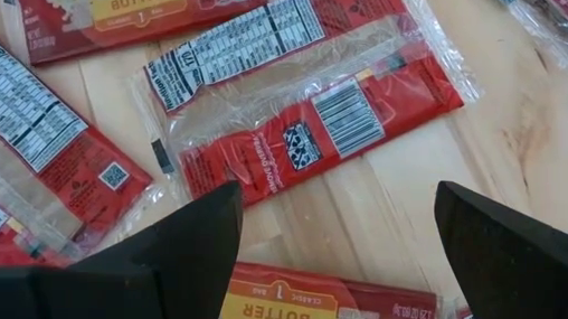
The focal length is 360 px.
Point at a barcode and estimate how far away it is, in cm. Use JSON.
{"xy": [353, 127], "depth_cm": 20.3}
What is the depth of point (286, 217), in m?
0.207
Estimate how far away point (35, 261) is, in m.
0.201
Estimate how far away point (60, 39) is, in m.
0.235
